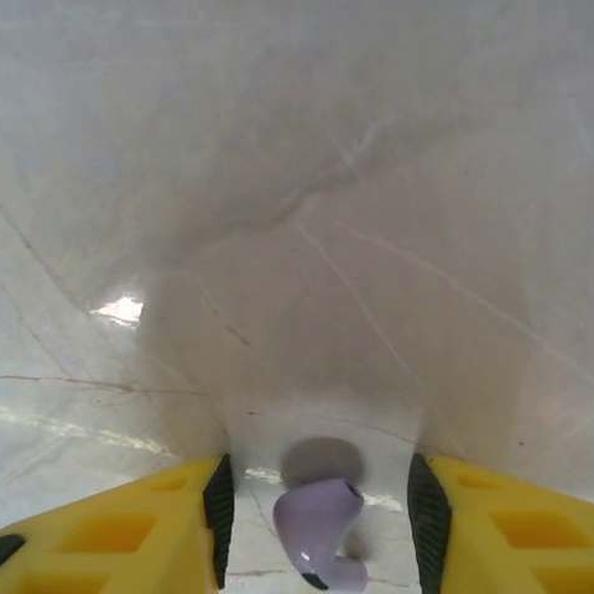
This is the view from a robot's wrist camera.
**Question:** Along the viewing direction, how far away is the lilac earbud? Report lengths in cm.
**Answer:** 8.5

